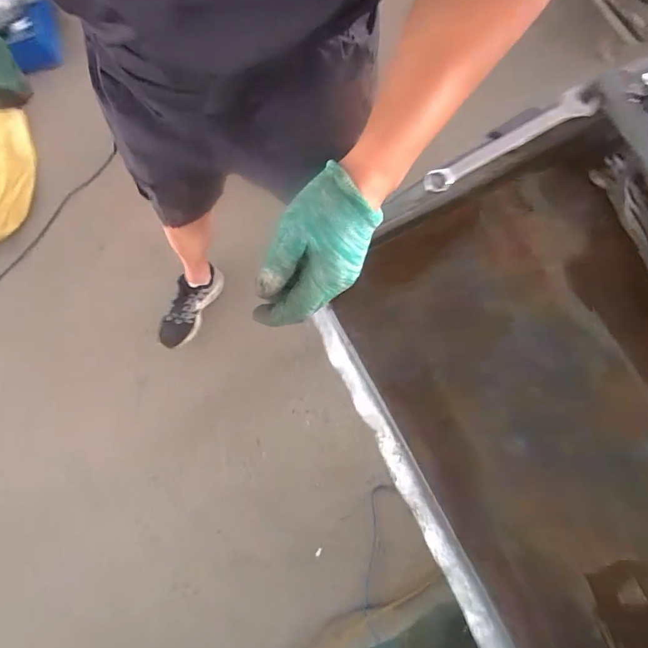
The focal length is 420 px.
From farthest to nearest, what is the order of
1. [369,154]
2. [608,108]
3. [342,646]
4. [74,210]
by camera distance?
1. [74,210]
2. [342,646]
3. [608,108]
4. [369,154]

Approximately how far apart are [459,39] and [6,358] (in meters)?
1.626

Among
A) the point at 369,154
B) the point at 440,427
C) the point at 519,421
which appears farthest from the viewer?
the point at 440,427

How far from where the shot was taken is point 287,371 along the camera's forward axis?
1.339 meters

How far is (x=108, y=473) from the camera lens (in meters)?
1.353

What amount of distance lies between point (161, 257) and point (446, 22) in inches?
52.56

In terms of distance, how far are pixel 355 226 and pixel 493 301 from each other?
0.396 m

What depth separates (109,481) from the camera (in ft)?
4.418

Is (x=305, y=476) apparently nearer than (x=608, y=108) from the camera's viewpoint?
No

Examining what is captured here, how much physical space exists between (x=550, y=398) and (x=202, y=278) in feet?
3.080

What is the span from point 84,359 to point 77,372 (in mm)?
49

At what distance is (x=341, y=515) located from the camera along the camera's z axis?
4.005ft

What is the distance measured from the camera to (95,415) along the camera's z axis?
4.593 feet

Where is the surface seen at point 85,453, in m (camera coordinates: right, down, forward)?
(-0.771, 0.416, 1.366)

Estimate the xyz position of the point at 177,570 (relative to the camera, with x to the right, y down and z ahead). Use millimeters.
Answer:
(-431, 722, 1267)

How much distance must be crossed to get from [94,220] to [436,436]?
4.421 feet

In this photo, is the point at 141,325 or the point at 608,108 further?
the point at 141,325

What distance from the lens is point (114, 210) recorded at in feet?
4.795

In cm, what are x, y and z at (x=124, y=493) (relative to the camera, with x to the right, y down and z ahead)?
(-62.6, 52.8, 133.4)

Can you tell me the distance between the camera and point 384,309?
780 millimetres

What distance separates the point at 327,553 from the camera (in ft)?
4.079

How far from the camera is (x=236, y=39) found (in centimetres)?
30.2

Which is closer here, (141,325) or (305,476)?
(305,476)
